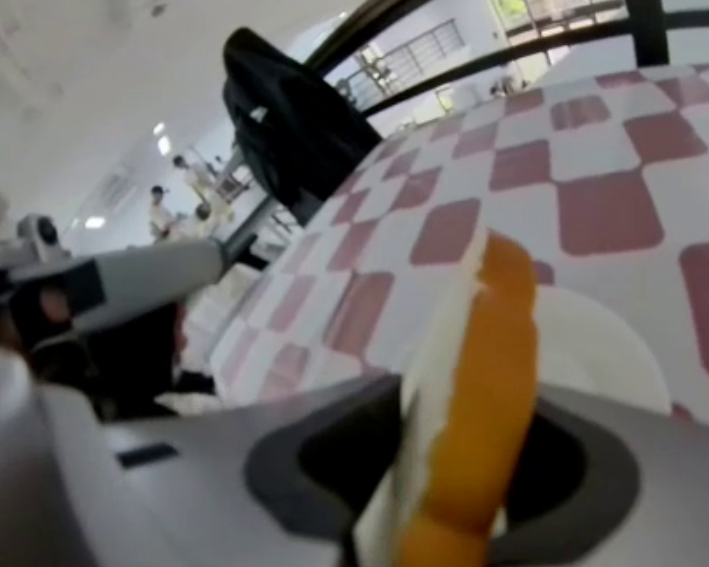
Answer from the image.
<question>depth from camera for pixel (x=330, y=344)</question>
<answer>25.1 cm</answer>
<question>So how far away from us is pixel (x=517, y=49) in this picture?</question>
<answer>30.4 cm</answer>
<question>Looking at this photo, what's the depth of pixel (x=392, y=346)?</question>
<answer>19.9 cm</answer>
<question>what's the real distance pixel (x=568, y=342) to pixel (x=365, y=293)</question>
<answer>18.2 cm</answer>
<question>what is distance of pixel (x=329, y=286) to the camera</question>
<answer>31.3 cm</answer>
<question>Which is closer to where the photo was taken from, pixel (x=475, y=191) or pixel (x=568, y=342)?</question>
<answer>pixel (x=568, y=342)</answer>
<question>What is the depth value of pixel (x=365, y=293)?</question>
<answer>25.7 cm</answer>
